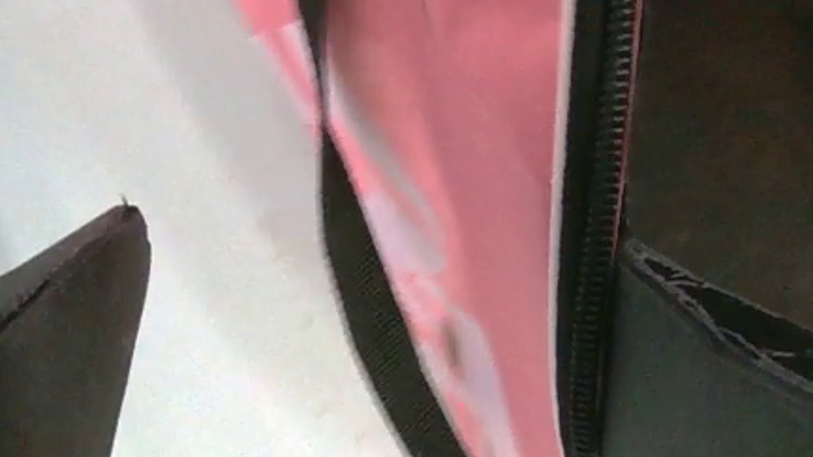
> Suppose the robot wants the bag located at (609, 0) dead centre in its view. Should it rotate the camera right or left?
Right
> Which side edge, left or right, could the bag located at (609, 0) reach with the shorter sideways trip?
Right
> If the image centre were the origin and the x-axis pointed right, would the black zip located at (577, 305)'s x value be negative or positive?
Positive
